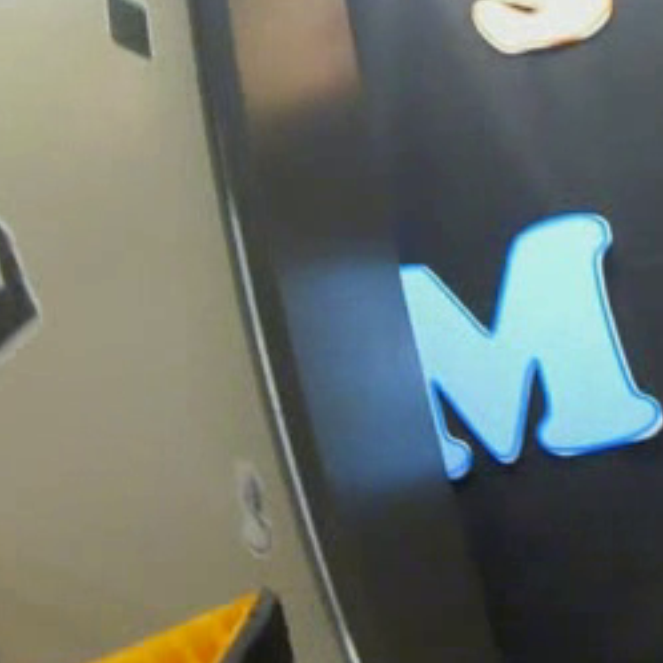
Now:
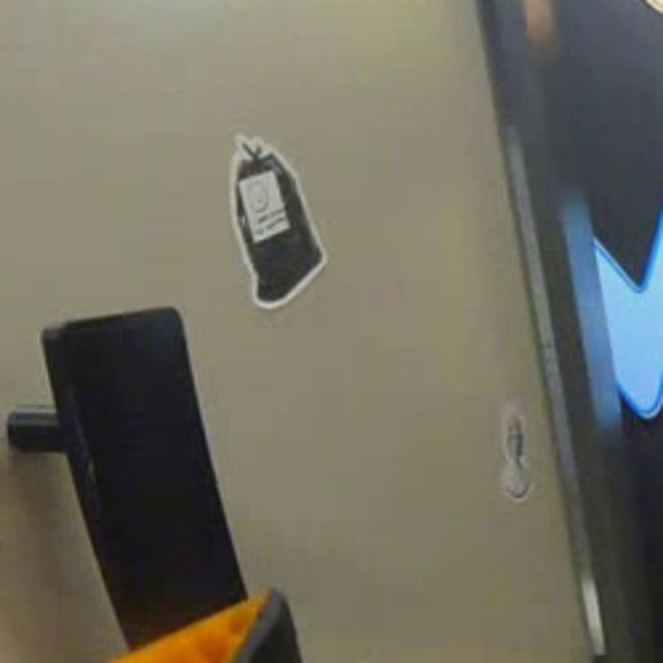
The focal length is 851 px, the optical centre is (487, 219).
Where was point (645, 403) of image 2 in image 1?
[503, 448]
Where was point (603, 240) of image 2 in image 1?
[444, 286]
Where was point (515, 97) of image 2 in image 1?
[235, 155]
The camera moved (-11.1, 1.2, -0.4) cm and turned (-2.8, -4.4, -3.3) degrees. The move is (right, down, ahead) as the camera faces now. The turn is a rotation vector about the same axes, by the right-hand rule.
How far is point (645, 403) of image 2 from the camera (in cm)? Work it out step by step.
In image 1: (503, 448)
Lens distortion: too large to triangulate
Depth ~ 93.2 cm
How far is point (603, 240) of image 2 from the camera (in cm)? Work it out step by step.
In image 1: (444, 286)
Lens distortion: too large to triangulate
Depth ~ 100.2 cm
